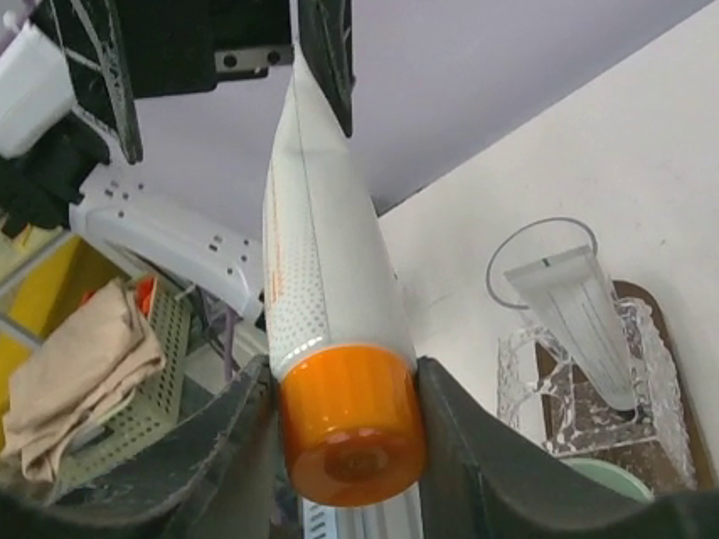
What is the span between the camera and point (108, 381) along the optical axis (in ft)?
2.749

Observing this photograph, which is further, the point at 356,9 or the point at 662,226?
the point at 356,9

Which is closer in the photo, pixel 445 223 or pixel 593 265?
pixel 593 265

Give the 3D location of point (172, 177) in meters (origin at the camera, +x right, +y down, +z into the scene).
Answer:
(-0.253, -0.124, 0.888)

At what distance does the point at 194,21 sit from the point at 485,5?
60.6cm

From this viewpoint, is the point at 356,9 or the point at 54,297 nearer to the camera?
the point at 356,9

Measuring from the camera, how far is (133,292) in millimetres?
971

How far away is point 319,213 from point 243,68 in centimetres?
17.6

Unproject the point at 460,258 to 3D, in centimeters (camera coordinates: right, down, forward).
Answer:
(10.9, -1.1, 71.3)

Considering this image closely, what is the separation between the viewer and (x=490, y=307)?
63.8 cm

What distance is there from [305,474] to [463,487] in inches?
1.84

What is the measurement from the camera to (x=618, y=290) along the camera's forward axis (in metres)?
0.519

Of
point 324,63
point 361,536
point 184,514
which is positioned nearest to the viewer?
point 184,514

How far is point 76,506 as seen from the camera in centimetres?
6.7

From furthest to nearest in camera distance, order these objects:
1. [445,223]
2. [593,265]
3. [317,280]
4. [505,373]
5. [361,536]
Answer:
[445,223] > [361,536] > [505,373] > [593,265] > [317,280]

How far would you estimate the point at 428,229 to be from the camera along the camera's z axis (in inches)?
30.92

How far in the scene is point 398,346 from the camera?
131 millimetres

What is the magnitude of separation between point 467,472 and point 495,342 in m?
0.536

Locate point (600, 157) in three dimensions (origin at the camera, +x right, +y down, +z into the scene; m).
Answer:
(0.250, -0.116, 0.683)

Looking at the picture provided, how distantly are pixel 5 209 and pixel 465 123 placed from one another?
57.4 centimetres

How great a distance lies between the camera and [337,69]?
0.779ft

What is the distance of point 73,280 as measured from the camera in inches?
103.97

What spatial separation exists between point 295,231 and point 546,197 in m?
0.590
